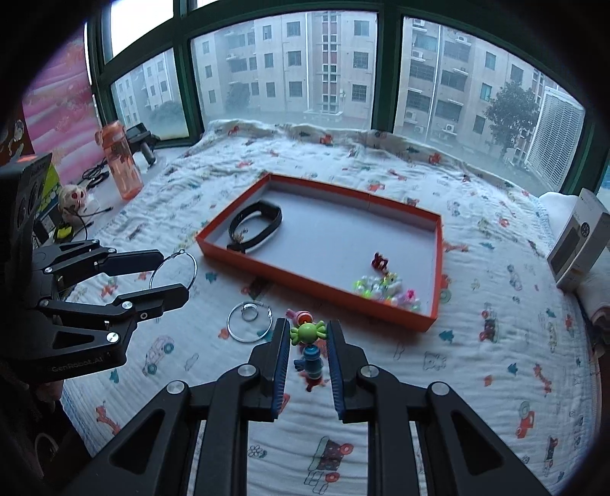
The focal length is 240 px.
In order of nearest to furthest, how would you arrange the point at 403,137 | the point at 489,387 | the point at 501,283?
1. the point at 489,387
2. the point at 501,283
3. the point at 403,137

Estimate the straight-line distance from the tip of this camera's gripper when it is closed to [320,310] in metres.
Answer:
0.118

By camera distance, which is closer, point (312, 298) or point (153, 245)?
point (312, 298)

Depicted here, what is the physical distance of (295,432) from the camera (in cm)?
16.2

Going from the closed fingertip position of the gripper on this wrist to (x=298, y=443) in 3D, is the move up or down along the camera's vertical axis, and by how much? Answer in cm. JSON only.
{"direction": "down", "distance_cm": 11.4}

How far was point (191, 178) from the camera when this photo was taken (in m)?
0.447

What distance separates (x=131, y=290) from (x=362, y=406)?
331mm

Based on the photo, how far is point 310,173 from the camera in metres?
0.441

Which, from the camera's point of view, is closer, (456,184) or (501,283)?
(501,283)

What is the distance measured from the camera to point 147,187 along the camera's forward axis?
46.2cm

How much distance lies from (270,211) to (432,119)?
0.466 m

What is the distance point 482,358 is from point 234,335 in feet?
0.899

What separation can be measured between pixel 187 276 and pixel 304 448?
24.3cm

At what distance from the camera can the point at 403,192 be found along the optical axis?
39.4 cm

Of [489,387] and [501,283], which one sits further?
[501,283]

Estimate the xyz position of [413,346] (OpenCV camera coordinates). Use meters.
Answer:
(0.109, 0.084, 0.212)

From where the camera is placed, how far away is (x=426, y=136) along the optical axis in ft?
1.552

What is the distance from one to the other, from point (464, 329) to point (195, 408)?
0.884ft

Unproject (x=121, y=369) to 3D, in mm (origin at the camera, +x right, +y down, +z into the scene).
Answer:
(-212, 121, 187)

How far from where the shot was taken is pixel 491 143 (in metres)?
0.399

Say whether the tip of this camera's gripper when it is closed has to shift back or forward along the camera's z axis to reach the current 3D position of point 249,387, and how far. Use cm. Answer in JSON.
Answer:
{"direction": "back", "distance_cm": 5.6}

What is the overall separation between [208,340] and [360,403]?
7.84 inches

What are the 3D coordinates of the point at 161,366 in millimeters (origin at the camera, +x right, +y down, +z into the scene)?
(-153, 109, 197)

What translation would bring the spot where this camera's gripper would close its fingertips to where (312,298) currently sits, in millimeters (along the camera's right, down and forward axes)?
(6, 1, 127)

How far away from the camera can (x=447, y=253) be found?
0.970 feet

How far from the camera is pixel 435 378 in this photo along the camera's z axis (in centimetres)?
18.6

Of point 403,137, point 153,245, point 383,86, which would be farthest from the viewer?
point 403,137
